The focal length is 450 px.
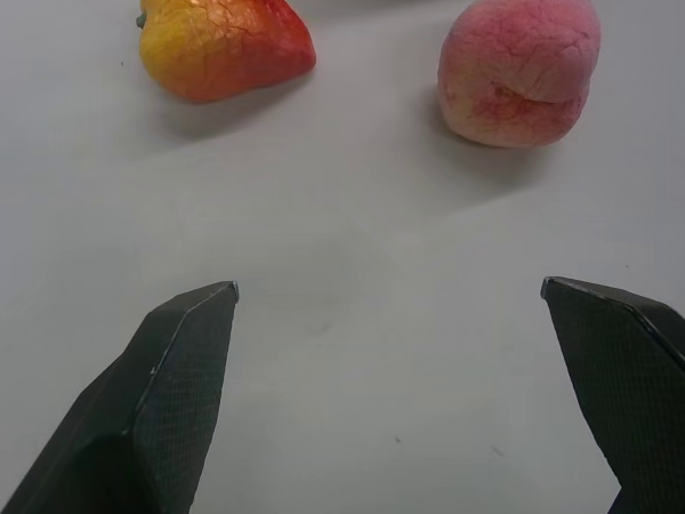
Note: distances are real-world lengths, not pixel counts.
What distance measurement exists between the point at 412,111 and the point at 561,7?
0.064 m

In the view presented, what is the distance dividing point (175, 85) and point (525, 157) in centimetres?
14.7

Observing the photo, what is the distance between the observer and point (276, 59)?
191mm

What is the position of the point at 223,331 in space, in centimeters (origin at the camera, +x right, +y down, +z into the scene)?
(-2.4, 1.5, 9.2)

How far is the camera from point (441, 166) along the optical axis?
18.1 cm

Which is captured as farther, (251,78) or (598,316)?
(251,78)

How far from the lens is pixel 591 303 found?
0.084m

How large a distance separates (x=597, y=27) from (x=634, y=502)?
15.3cm

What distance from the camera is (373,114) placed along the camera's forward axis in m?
0.192

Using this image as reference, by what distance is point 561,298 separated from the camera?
96mm

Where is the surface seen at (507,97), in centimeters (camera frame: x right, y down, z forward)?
(6.2, -6.0, 17.0)

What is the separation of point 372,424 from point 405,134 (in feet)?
0.378

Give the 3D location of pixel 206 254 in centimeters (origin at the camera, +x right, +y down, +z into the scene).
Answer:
(-5.1, -0.1, 16.8)

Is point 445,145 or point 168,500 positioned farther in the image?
point 445,145

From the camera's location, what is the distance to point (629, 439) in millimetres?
72

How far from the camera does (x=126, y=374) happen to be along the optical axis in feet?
0.206

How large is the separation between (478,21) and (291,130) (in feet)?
0.273

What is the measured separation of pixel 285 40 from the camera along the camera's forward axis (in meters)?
0.190

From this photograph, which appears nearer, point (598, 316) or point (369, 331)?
point (598, 316)

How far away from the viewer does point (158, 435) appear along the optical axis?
6.1 cm

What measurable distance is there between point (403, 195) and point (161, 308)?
0.119m
